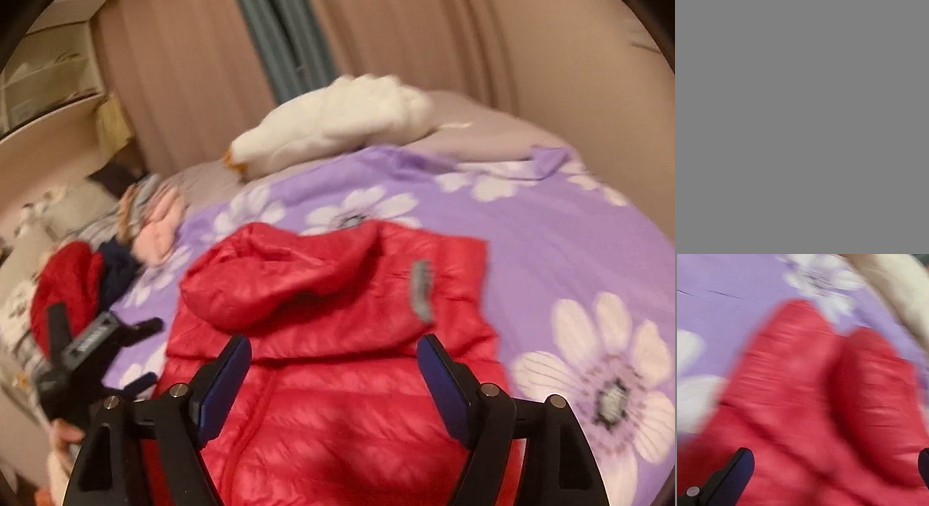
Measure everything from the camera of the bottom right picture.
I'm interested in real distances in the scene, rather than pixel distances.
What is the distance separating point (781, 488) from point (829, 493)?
2.07 inches

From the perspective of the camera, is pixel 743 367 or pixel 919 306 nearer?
pixel 743 367

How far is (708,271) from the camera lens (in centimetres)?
23.1

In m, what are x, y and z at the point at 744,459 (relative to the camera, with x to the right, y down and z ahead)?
(-0.032, 0.040, 0.093)

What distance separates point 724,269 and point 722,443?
0.26 meters

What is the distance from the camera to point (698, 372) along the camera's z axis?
0.17m

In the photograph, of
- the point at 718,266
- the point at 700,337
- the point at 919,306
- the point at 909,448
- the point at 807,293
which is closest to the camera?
the point at 909,448

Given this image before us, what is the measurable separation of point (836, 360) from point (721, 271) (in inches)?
8.82

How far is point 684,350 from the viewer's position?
168 millimetres

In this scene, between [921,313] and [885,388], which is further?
[921,313]

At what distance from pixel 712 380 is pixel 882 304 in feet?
1.57

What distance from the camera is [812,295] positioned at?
0.37 m

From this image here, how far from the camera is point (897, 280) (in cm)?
44.7

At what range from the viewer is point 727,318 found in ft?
0.72

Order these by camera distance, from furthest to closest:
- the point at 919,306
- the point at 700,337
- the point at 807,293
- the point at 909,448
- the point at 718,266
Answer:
the point at 919,306, the point at 807,293, the point at 718,266, the point at 700,337, the point at 909,448

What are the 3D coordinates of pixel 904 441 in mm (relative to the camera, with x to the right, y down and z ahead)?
(90, 56, 154)

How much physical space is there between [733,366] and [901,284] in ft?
1.60

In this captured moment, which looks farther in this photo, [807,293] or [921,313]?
[921,313]

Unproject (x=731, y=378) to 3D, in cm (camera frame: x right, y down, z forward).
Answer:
(-6.0, -0.2, 15.5)

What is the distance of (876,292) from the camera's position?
0.50 meters

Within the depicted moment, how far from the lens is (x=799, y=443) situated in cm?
16.6

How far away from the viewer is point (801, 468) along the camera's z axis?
156 mm

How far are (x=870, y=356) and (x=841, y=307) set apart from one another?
0.30 meters
